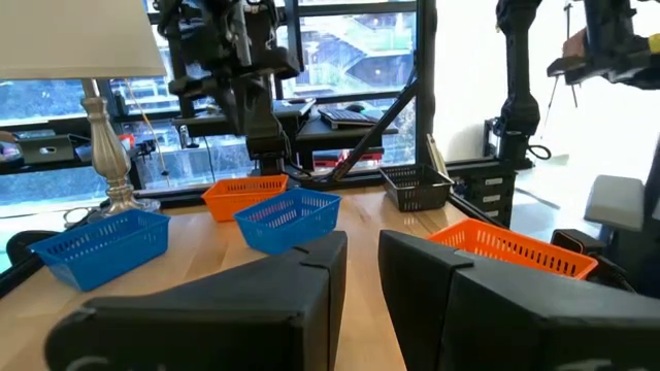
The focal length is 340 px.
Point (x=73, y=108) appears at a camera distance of 2.50 m.
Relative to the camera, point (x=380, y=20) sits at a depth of 2.73 m.
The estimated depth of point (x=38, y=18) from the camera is 0.48 m.
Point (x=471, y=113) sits 3.23 m from the camera.
